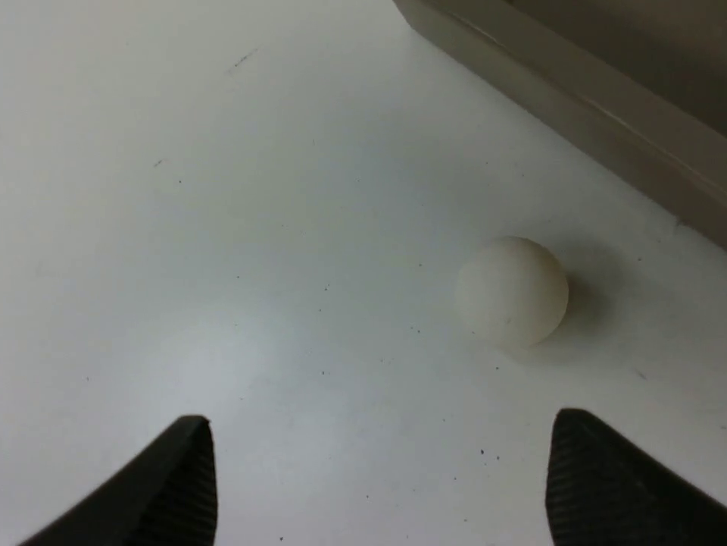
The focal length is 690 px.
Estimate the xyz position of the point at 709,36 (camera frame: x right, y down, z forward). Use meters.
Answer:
(0.150, -0.103, 0.303)

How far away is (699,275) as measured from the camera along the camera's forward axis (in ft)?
0.846

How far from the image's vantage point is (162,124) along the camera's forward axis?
0.362 meters

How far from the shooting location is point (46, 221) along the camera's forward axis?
1.151 ft

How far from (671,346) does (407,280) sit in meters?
0.102

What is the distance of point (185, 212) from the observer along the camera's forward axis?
331mm

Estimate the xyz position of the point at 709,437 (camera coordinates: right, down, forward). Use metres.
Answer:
(0.116, 0.055, 0.232)

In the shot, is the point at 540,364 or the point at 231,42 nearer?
the point at 540,364

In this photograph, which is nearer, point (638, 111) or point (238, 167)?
point (638, 111)

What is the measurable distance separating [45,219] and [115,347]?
9.1 centimetres

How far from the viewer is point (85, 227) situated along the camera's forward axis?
34.3cm

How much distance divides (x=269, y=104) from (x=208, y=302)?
110 mm

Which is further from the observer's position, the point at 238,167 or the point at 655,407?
the point at 238,167

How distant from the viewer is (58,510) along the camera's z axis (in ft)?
0.918

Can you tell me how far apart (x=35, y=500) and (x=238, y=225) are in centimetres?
14.5

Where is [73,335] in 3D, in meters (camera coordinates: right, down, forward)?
(-0.133, 0.029, 0.316)

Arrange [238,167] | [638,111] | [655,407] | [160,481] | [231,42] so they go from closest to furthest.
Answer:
1. [160,481]
2. [638,111]
3. [655,407]
4. [238,167]
5. [231,42]

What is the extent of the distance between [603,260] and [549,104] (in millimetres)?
64

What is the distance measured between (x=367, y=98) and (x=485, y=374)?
0.150 meters

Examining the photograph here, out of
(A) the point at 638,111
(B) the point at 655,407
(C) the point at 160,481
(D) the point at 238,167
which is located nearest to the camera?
(C) the point at 160,481

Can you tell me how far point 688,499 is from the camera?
0.087 meters

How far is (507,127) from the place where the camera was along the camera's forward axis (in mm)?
308

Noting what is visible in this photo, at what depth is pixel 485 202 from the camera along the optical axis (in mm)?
294
